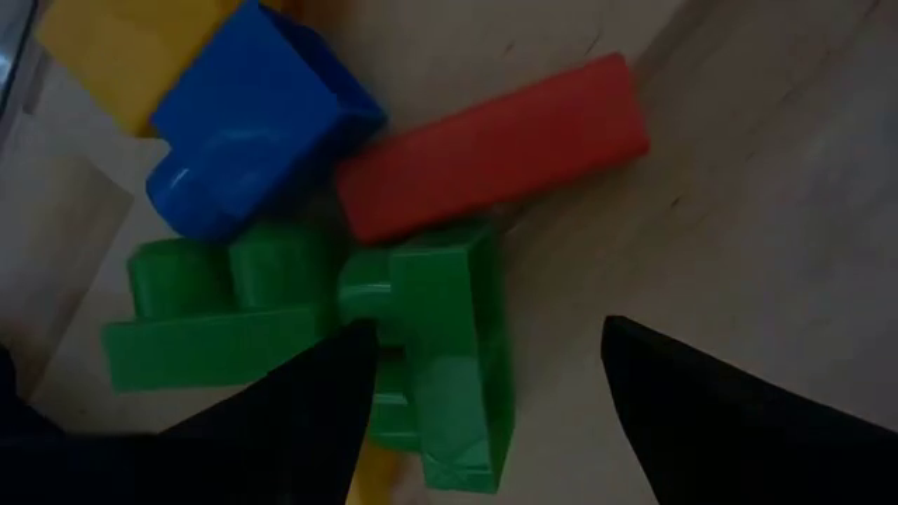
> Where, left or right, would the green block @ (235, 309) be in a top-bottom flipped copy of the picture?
Left
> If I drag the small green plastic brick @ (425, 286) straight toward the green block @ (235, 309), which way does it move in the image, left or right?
Left
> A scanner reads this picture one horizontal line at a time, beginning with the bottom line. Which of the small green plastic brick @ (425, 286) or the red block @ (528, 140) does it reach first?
The small green plastic brick
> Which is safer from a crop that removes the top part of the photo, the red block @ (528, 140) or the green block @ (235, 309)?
The green block
